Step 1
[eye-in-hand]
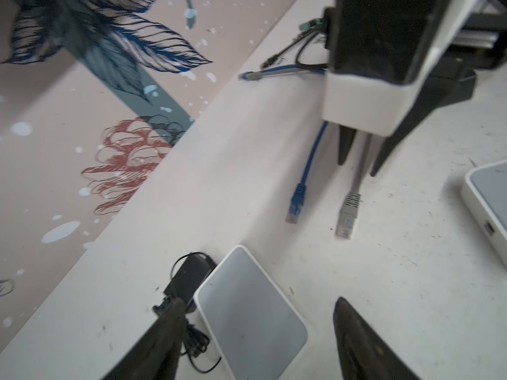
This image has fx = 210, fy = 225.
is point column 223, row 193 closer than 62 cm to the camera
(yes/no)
Yes
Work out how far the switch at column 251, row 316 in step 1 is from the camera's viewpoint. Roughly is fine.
Roughly 18 cm
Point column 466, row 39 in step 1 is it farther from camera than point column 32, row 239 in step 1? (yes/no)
No
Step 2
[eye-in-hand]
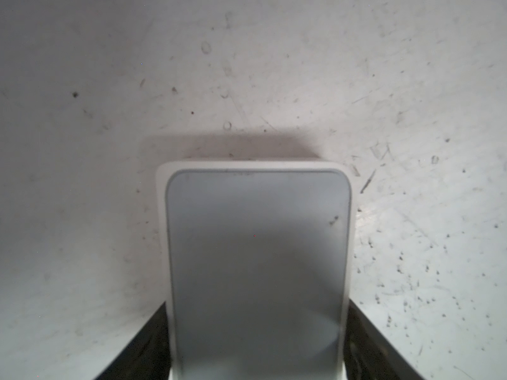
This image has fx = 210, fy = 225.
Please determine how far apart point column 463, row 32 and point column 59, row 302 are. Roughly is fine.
Roughly 21 cm
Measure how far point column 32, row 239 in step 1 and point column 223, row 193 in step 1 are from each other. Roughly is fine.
Roughly 42 cm
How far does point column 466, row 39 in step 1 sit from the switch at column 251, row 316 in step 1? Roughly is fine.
Roughly 22 cm
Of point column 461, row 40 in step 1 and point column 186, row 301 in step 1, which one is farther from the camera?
Point column 186, row 301 in step 1
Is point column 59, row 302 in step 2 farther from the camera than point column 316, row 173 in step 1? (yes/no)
No
